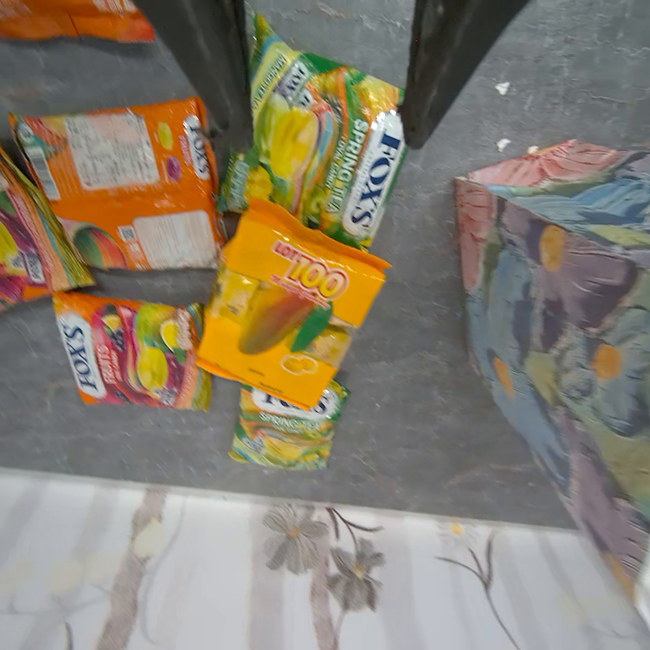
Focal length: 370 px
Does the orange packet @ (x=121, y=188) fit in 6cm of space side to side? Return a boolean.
false
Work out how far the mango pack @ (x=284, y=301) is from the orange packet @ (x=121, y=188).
approximately 15.7cm
